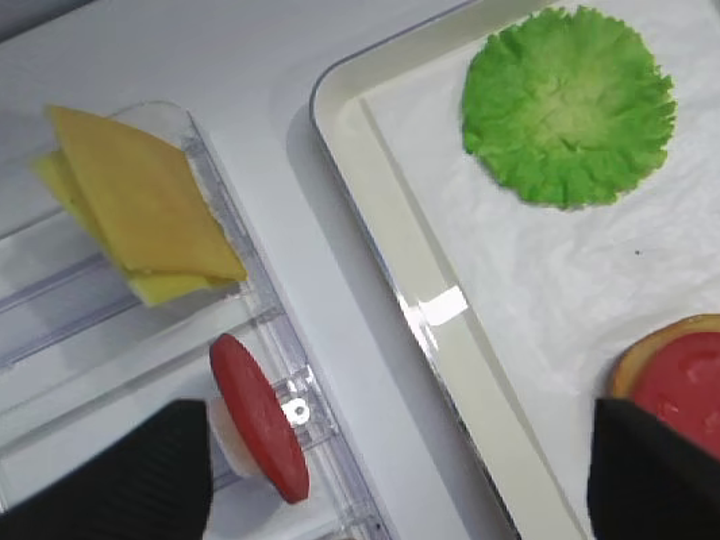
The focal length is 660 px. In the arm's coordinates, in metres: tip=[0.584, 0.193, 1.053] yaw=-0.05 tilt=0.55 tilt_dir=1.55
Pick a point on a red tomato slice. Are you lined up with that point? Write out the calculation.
Red tomato slice: pixel (719, 388)
Going straight down, the gripper lands at: (406, 421)
Gap right in the image ≈ 0.154 m
Gap up in the image ≈ 0.015 m
Image right, in the arm's axes = (cos(yaw), sin(yaw)) = (cos(-0.05), sin(-0.05)) = (0.999, -0.050)
Image up, in the arm's axes = (-sin(yaw), cos(yaw)) = (0.050, 0.999)
Move = gap right × image right + gap up × image up = 0.154 × (0.999, -0.050) + 0.015 × (0.050, 0.999) = (0.155, 0.007) m
Goal = tip + move = (0.584, 0.193) + (0.155, 0.007) = (0.739, 0.200) m
Length of the move = √(0.155² + 0.007²) = 0.155 m
Lined up (within 0.02 m)? 0.155 ≥ 0.02, so no
